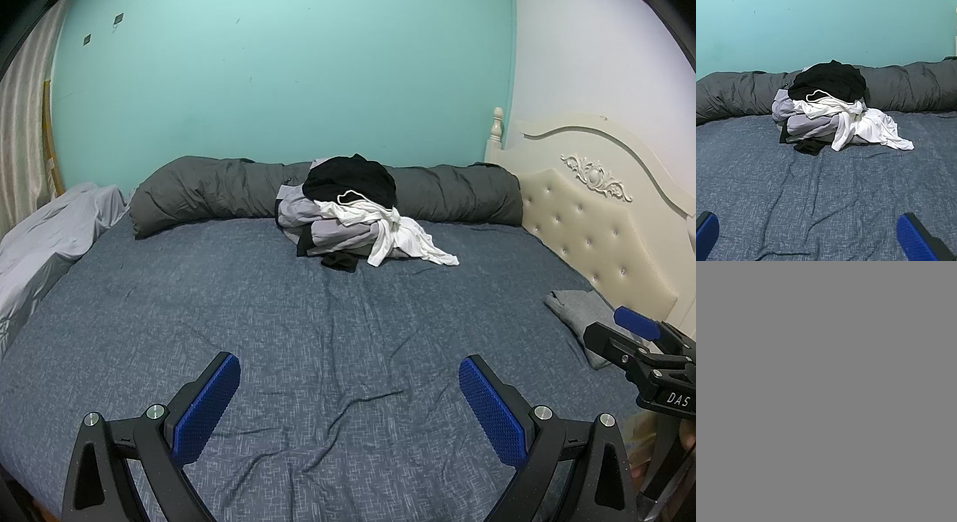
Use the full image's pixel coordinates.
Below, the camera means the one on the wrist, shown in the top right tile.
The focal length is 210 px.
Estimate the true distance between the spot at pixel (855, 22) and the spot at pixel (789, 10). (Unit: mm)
around 410 millimeters
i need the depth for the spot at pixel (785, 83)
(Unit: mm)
around 1124 millimeters
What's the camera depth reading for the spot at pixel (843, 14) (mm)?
around 1156 millimeters
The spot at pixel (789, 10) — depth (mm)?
around 1159 millimeters
